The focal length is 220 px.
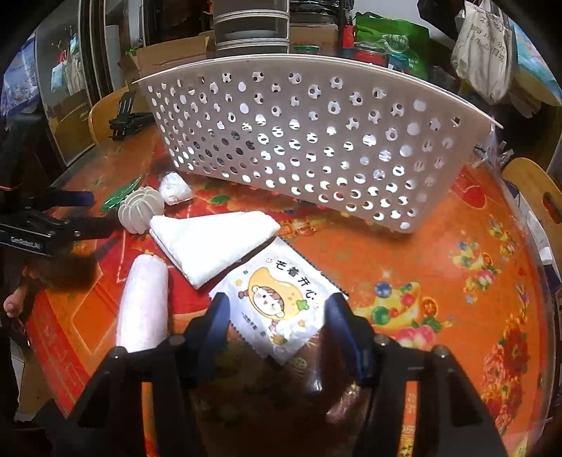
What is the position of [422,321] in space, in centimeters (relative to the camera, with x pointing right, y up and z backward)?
(10.2, -5.6, -12.2)

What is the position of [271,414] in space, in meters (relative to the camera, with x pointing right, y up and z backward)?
(-0.004, -0.096, -0.092)

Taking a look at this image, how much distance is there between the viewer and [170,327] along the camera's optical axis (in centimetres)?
12.3

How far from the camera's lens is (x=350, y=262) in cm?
15.5

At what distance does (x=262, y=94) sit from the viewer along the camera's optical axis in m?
0.109

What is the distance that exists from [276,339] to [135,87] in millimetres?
613

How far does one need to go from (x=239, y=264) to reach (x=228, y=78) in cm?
12.4

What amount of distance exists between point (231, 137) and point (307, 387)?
0.176 meters

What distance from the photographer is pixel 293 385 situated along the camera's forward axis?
0.103 meters

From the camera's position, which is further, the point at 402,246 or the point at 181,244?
the point at 402,246

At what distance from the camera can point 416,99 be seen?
0.247 ft

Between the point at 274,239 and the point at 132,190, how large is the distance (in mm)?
148

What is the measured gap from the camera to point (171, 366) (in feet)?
0.193

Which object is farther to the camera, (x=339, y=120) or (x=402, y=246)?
(x=402, y=246)

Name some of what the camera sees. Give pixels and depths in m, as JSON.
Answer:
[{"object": "cartoon sachet", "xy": [278, 299], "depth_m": 0.131}, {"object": "folded white cloth", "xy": [214, 241], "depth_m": 0.136}, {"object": "pink-white roll", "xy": [144, 299], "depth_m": 0.106}, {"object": "white perforated basket", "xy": [316, 141], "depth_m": 0.124}, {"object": "small white bag", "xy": [174, 188], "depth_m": 0.177}, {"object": "ribbed white ball", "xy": [141, 209], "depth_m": 0.150}]

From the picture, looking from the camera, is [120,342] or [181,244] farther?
[181,244]

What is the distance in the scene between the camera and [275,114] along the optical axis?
11.8 centimetres

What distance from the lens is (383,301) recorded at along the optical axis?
0.439ft
